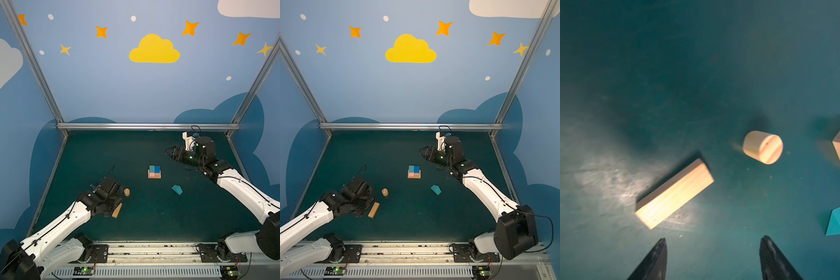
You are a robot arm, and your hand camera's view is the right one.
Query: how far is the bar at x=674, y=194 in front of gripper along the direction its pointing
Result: 5.4 cm.
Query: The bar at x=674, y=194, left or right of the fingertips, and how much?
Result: Left 3.6 cm.
